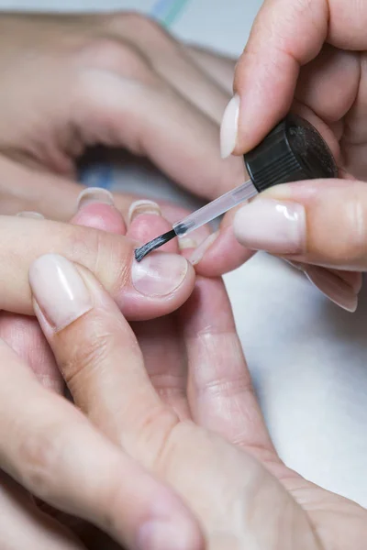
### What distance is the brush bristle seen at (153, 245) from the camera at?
~7.3 inches

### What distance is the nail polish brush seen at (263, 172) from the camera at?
~6.7 inches

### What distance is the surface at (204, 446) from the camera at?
~6.1 inches

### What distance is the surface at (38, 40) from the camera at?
~10.3 inches

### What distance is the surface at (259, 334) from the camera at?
~8.7 inches

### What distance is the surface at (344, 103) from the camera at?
~8.0 inches

